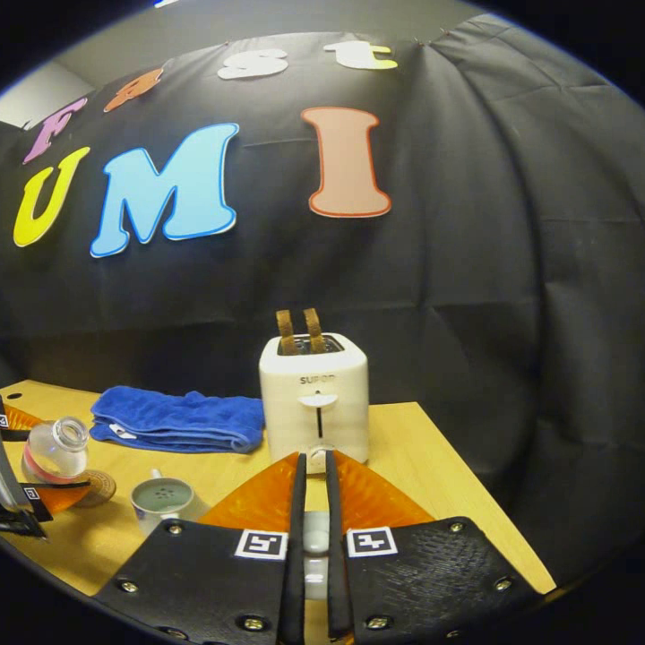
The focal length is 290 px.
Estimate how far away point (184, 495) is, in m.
0.190
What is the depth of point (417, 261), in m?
0.504
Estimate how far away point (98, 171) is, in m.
0.458
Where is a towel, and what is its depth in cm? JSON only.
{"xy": [193, 422], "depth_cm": 40.6}
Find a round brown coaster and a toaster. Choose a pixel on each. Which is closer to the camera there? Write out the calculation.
Round brown coaster: pixel (101, 480), depth: about 24.3 cm
Toaster: pixel (313, 383), depth: about 29.0 cm
Compare the depths: 24.3 < 29.0
Answer: round brown coaster
